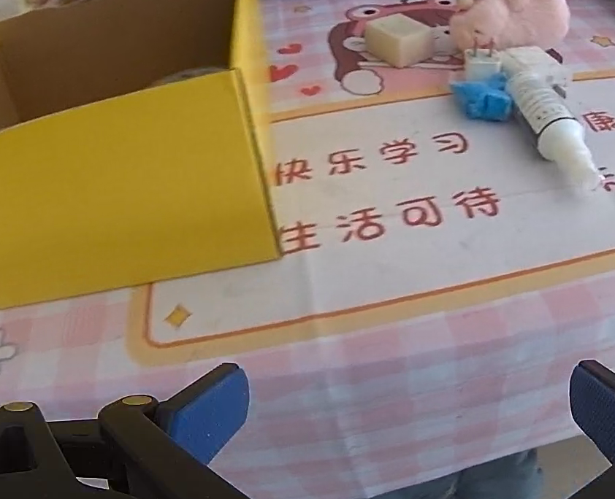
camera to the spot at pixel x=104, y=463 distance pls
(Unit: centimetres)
9.1
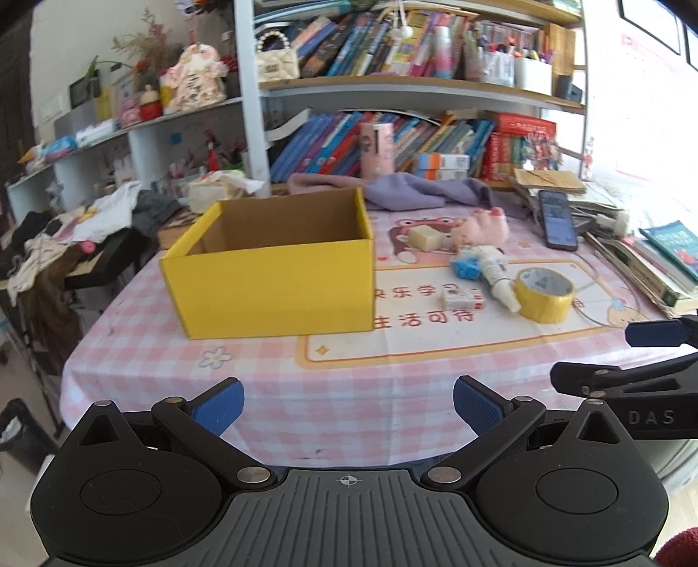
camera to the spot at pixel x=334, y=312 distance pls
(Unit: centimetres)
36.6
